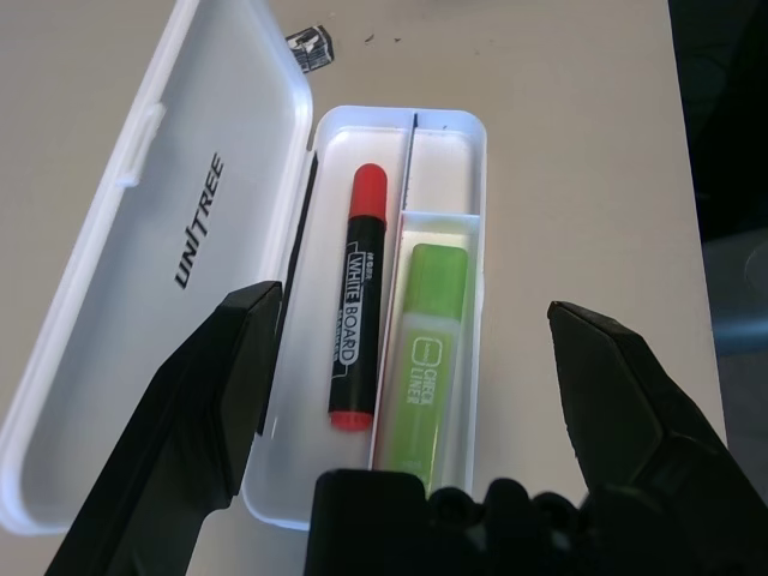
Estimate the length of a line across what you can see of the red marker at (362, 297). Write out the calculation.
True size ≈ 1.6 cm
Opposite edges: (341, 295), (380, 299)
Size in the image = √((380 − 341)² + (299 − 295)²) = 39 px
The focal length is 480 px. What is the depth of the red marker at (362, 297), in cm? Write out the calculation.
Distance = focal length × true size / size in the image = 480 × 1.6 / 39 = 19.7 cm
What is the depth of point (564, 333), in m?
0.11
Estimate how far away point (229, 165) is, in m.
0.19
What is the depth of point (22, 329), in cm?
22.6
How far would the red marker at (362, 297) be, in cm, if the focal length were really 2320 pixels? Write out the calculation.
Distance = focal length × true size / size in the image = 2320 × 1.6 / 39 = 95.2 cm
